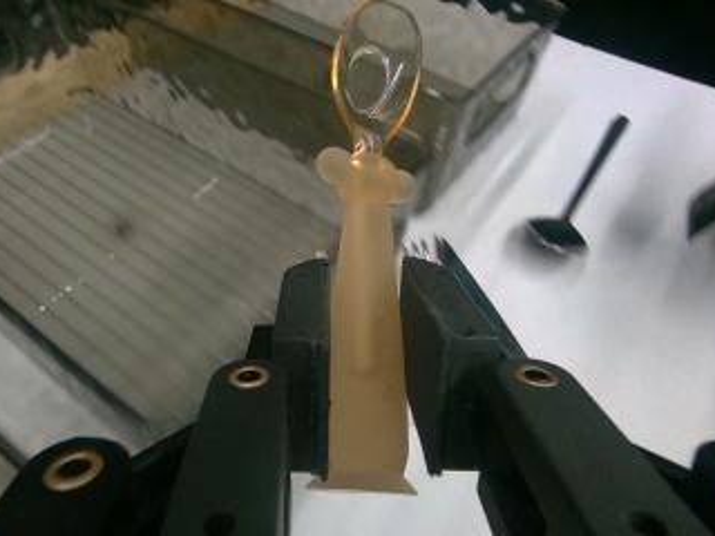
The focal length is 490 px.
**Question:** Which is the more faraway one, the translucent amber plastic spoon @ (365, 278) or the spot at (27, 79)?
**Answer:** the spot at (27, 79)

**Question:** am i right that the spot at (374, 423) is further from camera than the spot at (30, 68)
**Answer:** no

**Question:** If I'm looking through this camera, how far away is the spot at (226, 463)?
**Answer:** ~5.2 cm

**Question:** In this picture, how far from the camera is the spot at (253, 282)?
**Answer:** ~24.1 cm

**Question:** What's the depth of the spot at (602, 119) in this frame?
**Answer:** ~37.0 cm

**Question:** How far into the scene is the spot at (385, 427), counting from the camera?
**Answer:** ~8.3 cm

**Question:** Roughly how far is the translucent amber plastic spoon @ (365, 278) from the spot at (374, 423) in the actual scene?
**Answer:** ~2.9 cm

